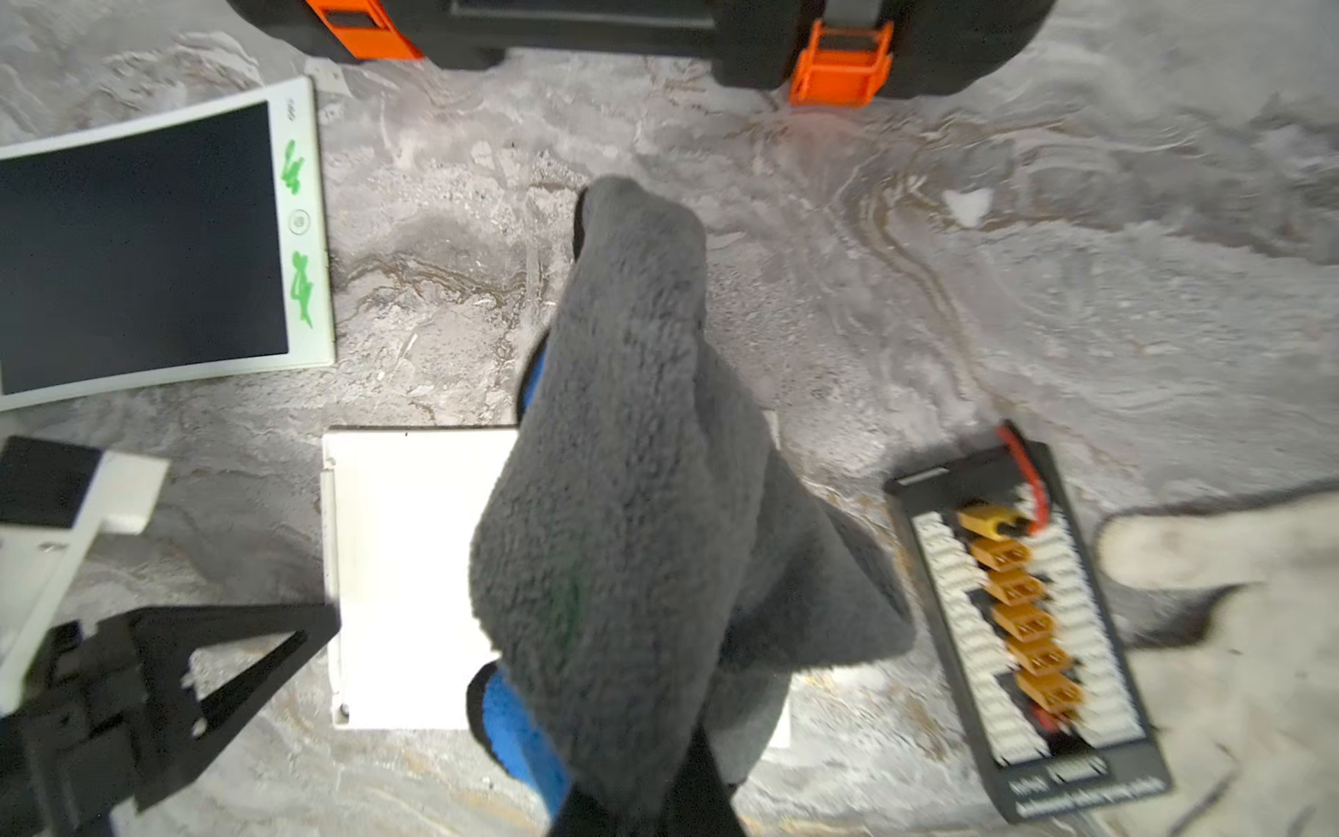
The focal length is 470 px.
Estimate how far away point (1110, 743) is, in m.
0.198
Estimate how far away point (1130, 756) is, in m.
0.197
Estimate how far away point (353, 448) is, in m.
0.266
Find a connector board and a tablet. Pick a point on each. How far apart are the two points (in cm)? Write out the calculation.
Connector board: pixel (1062, 742), depth ≈ 20.1 cm
Tablet: pixel (164, 277), depth ≈ 28.0 cm
Offset across the image ≈ 51.2 cm
Depth offset = 28.0 - 20.1 = 7.9 cm
Straight-line distance = sqrt(offset across the image^2 + depth offset^2) = sqrt(51.2^2 + 7.9^2) = 51.8 cm
